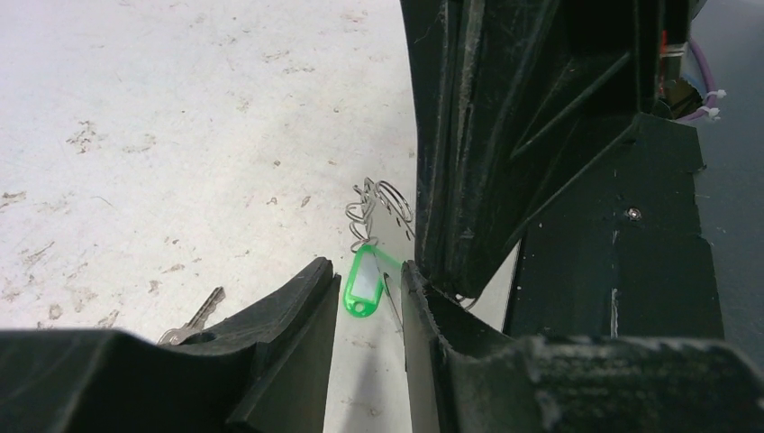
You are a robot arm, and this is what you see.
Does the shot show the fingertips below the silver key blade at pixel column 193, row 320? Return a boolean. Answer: false
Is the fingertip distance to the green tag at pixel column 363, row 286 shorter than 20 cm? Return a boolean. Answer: true
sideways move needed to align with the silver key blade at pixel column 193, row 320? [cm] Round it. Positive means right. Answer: -11
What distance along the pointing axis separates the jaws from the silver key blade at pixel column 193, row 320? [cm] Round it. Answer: 2
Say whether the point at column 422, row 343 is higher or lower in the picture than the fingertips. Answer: lower
